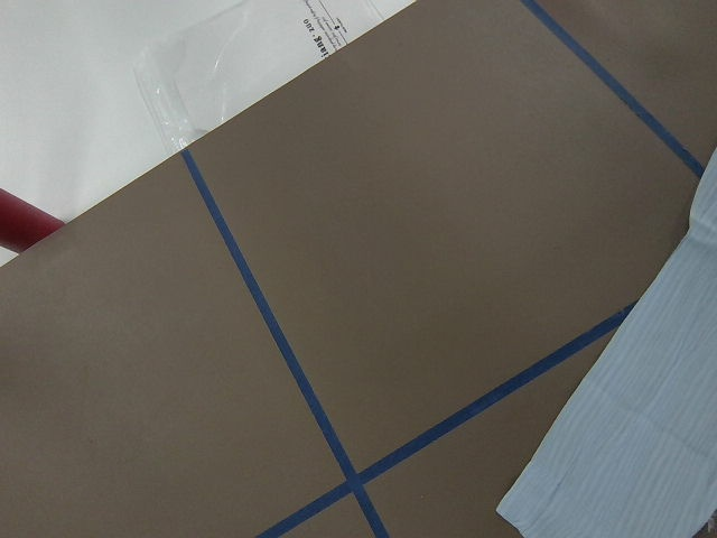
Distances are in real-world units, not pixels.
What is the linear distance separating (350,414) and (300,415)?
45 millimetres

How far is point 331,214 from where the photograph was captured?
52.4 cm

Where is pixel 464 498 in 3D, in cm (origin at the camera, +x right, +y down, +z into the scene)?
(8.5, 18.2, 41.9)

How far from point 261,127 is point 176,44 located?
316mm

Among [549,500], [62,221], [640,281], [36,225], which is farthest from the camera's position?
[62,221]

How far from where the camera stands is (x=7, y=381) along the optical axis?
1.781 ft

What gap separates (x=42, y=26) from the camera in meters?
0.855

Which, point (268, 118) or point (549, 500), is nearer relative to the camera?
point (549, 500)

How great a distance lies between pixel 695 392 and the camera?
15.98 inches

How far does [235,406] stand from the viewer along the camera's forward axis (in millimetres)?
483

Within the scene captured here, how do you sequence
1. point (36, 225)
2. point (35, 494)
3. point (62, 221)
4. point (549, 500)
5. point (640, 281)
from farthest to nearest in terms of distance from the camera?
point (62, 221) → point (36, 225) → point (35, 494) → point (640, 281) → point (549, 500)

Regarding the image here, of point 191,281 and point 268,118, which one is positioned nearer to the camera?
point 191,281

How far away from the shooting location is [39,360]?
0.543 meters

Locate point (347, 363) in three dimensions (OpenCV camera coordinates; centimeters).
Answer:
(-1.0, 8.3, 47.3)

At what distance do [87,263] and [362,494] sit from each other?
38.0cm

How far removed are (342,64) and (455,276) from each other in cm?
27.6

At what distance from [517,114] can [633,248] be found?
0.557ft

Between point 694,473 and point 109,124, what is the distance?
0.803 m

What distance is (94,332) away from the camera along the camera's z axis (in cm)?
54.0

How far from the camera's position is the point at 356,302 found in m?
0.490

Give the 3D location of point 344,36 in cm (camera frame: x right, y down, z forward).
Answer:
(-2.0, -32.3, 71.4)

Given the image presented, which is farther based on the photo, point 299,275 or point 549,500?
point 299,275

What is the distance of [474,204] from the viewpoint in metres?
0.495
